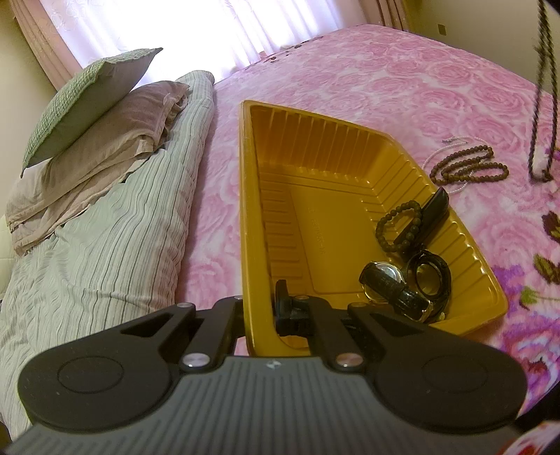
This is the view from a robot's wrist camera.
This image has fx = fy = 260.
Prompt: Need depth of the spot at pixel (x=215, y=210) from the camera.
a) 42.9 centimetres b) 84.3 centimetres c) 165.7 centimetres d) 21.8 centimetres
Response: a

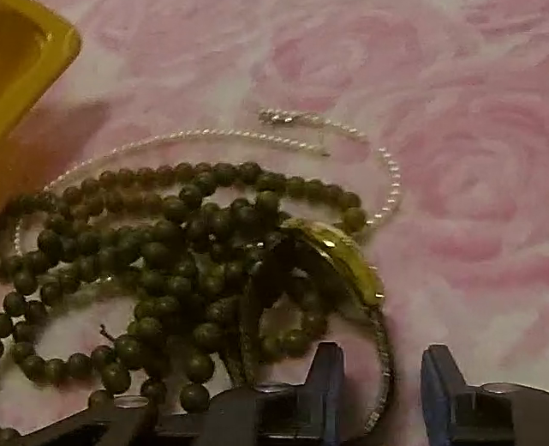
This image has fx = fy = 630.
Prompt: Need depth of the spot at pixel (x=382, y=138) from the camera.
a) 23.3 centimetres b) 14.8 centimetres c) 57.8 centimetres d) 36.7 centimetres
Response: a

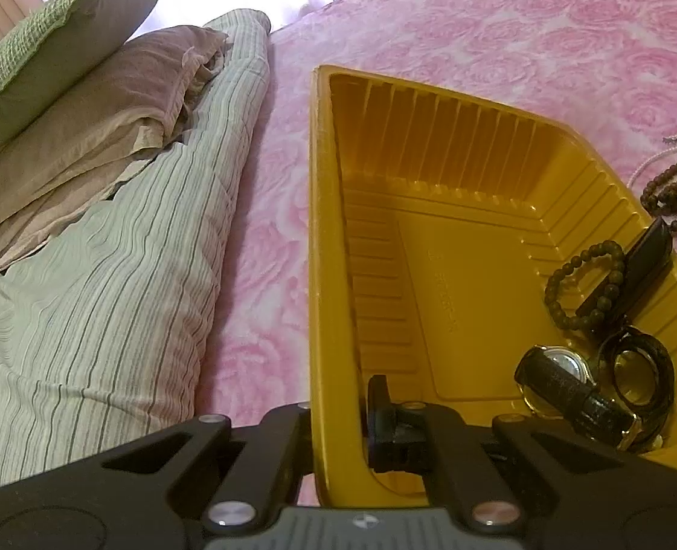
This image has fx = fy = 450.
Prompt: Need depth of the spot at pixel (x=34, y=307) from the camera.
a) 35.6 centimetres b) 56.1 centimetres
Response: a

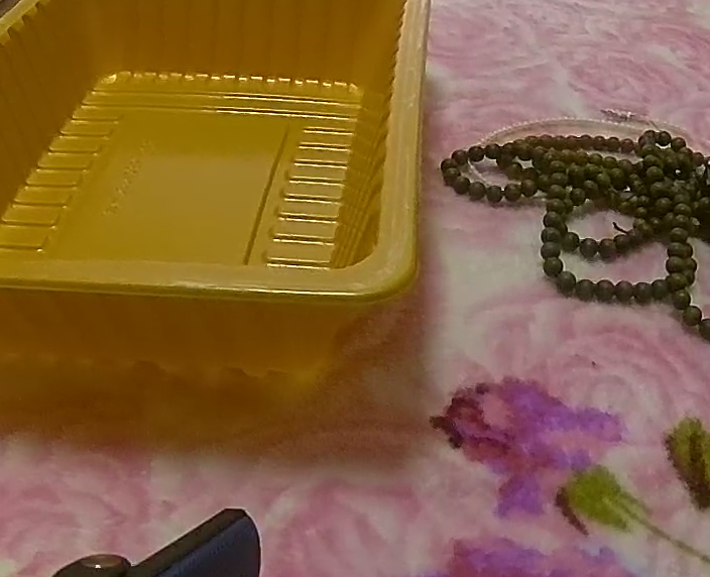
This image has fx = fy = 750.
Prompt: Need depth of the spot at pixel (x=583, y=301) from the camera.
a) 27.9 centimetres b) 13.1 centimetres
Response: a

